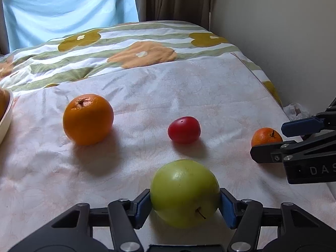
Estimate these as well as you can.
### checking depth order, the green apple at (185, 192) or the white towel at (214, 86) nearer the camera? Answer in JSON.
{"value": "green apple"}

### Does the green apple at (185, 192) measure less than 0.87 inches from side to side? Answer in JSON.
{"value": false}

### How far would I have to move to get from the white towel at (214, 86) to the green apple at (185, 192) in a straight line? Measure in inches. Answer in JSON.
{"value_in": 8.4}

